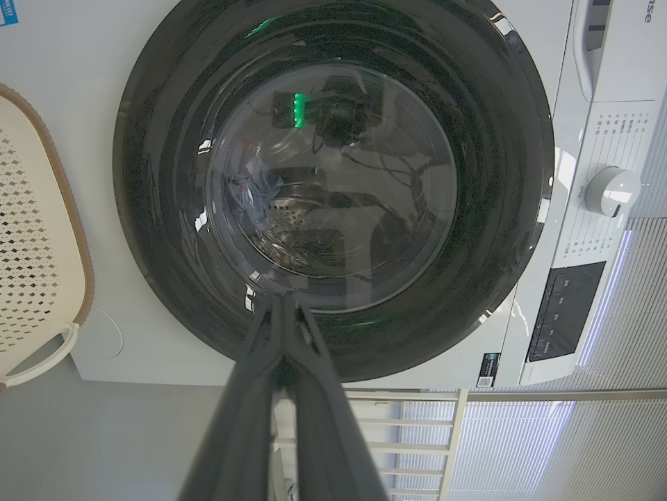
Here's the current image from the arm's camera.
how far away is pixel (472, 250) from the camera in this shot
397 millimetres from the camera.
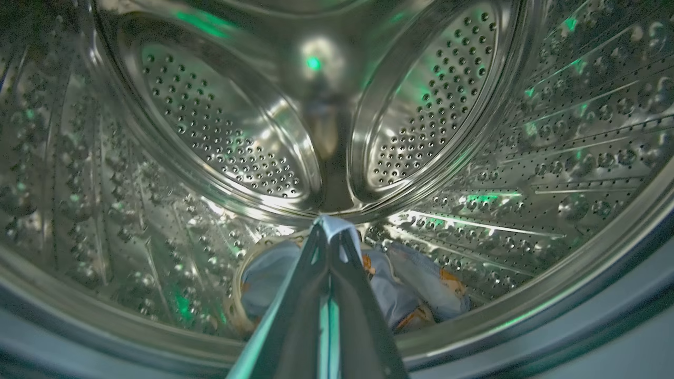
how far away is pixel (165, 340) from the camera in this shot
166 millimetres from the camera.
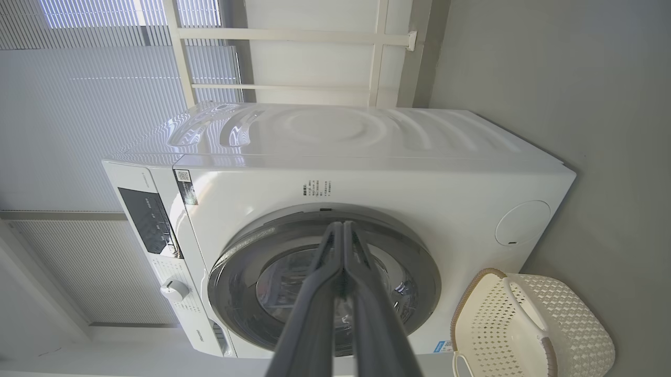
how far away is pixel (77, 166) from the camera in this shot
1276 millimetres from the camera.
